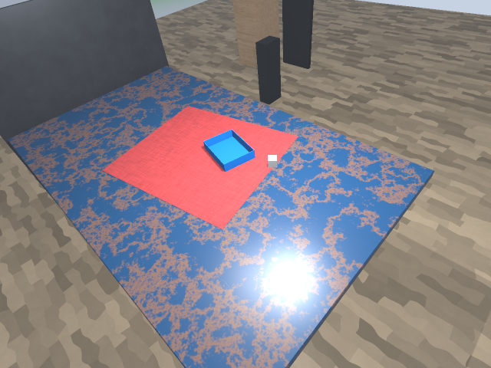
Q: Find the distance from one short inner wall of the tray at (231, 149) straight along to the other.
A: about 14.3 cm
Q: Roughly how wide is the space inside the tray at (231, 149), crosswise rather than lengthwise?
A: about 10.6 cm
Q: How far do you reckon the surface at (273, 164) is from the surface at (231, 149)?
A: about 16.8 cm
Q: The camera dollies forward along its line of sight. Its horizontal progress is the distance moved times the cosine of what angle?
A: about 45 deg
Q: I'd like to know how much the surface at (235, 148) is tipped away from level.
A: about 0 deg
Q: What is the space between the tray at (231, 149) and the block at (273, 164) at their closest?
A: about 4.7 cm
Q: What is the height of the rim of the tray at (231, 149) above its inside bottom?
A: about 2.9 cm
